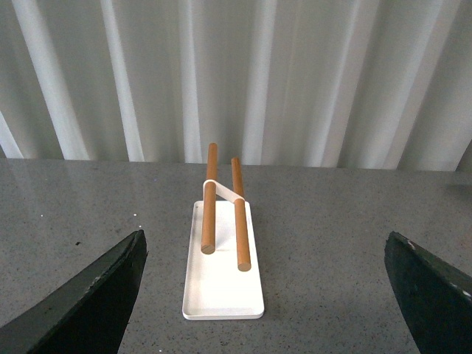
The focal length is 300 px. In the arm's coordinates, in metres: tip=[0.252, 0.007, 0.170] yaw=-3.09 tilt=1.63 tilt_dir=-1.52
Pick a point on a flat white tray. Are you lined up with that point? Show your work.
Flat white tray: pixel (221, 294)
Going straight down, the gripper lands: below the image
Offset right in the image ≈ -0.021 m
Offset up in the image ≈ 0.209 m
Image right, in the arm's axes = (cos(yaw), sin(yaw)) = (cos(-3.09), sin(-3.09)) = (-0.999, -0.052)
Image up, in the arm's axes = (-sin(yaw), cos(yaw)) = (0.052, -0.999)
Move = offset right × image right + offset up × image up = -0.021 × (-0.999, -0.052) + 0.209 × (0.052, -0.999) = (0.032, -0.208) m
Target = tip + move = (0.252, 0.007) + (0.032, -0.208) = (0.284, -0.201) m
Length of the move = √(0.032² + (-0.208)²) = 0.210 m
Lined up (within 0.02 m)? 0.210 ≥ 0.02, so no
